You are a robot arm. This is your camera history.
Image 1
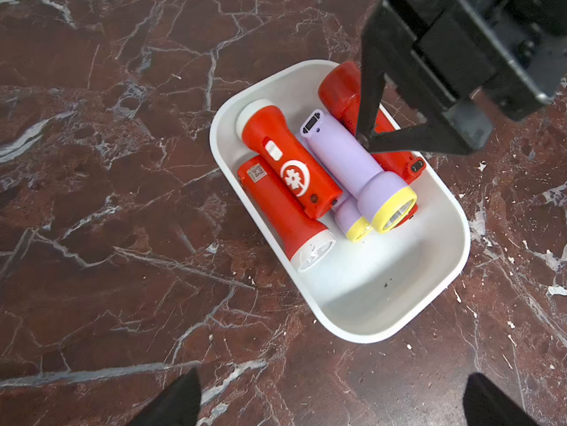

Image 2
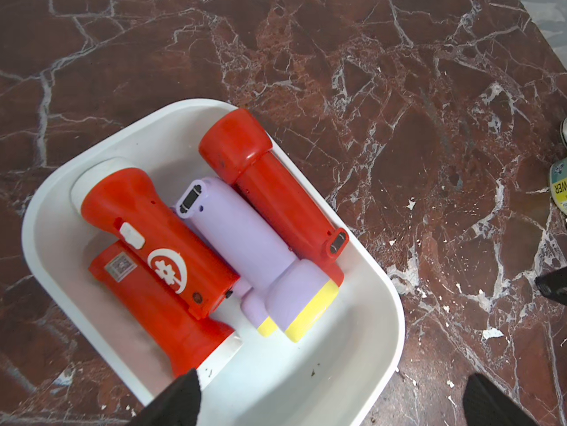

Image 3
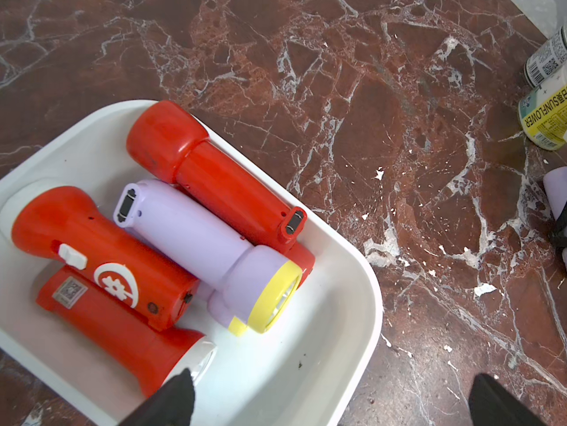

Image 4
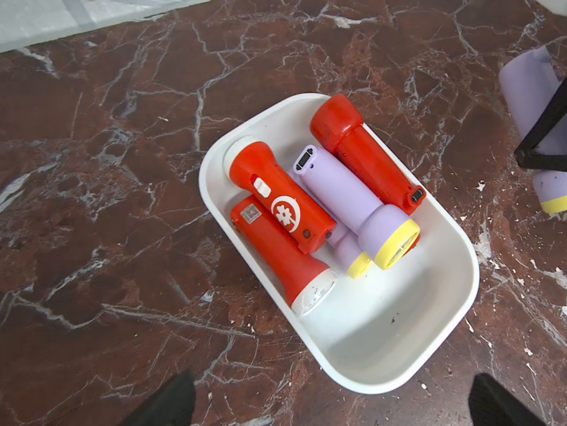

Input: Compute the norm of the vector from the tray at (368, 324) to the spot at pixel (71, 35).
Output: around 19.0 inches
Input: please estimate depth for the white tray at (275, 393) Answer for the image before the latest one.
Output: around 9.4 inches
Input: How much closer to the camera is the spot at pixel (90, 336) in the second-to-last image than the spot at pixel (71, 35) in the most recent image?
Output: 8.1 inches
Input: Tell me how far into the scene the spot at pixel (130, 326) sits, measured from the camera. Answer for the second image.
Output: around 9.0 inches
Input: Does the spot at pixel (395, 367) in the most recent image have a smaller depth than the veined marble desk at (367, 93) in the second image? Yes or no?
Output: yes
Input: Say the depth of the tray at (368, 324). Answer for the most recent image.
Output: around 11.0 inches
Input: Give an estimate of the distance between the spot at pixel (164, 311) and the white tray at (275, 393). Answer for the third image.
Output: around 4.2 inches
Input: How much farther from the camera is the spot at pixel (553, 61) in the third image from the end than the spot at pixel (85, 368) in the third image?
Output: 9.1 inches
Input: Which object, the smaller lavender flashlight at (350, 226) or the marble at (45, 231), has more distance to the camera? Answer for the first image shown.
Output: the marble
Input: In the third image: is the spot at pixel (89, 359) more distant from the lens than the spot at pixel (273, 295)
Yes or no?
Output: yes
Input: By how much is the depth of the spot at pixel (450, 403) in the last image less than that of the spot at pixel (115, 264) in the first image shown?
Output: 2.4 inches
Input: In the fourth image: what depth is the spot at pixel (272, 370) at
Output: around 10.7 inches
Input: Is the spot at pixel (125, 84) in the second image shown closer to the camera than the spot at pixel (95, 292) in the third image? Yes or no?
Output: no
